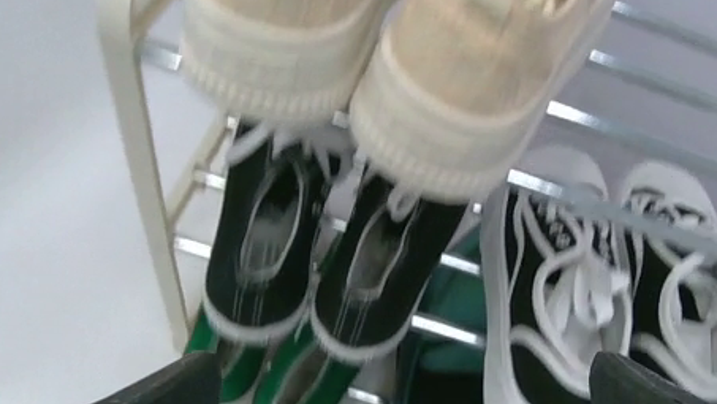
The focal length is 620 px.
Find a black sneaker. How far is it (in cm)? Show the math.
Pixel: (379, 268)
Opposite edges: (335, 250), (421, 290)
Size in the image = sqrt((421 - 335)^2 + (290 - 250)^2) = 95 px
Real size ≈ 5.9 cm
Depth = focal length * real size / size in the image = 620 * 5.9 / 95 = 38.5 cm
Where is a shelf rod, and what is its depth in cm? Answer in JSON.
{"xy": [649, 22], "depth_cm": 40.1}
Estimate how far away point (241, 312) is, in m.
0.36
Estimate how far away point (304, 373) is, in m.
0.50
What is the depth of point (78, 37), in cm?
73.0
